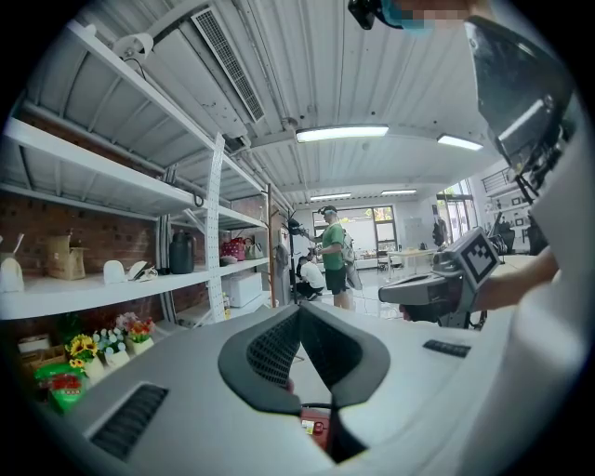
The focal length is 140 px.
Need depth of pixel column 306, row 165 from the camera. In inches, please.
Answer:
112.1 inches
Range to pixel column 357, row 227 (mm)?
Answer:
5194 millimeters
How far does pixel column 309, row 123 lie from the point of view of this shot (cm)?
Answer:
168.7 centimeters
